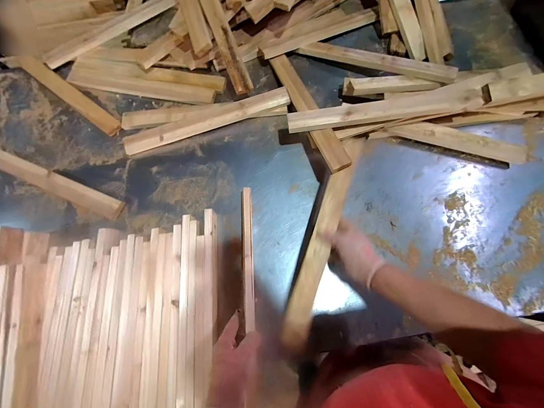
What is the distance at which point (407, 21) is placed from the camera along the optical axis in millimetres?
742

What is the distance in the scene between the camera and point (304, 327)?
47.2 centimetres

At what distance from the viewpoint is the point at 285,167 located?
651 mm

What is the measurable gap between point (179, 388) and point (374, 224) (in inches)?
22.94

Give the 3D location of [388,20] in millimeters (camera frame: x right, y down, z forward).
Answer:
(387, -607, 761)

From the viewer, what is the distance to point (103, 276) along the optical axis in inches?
21.34

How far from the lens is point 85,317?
0.52 m

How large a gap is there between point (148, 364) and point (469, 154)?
0.98 m

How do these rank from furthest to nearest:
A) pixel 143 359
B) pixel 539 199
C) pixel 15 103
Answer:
pixel 15 103
pixel 539 199
pixel 143 359

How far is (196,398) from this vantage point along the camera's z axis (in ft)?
1.53

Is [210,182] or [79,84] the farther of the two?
[79,84]

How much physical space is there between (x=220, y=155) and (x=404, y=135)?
0.54m

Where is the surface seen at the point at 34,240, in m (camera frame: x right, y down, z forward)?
(-0.612, 0.093, 0.591)

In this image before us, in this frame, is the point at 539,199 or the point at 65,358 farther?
the point at 539,199

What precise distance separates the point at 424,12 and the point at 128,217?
1117 mm

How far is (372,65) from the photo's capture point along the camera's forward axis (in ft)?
2.30

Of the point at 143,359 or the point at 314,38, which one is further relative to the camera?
the point at 314,38

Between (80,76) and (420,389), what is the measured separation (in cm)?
112.4

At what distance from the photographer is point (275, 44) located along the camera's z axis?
766 millimetres

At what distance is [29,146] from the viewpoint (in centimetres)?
71.0

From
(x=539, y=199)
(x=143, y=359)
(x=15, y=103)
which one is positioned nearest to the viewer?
(x=143, y=359)

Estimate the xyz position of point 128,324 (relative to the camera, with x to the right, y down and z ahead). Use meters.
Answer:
(-0.319, 0.269, 0.511)

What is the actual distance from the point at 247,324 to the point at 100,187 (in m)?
0.56
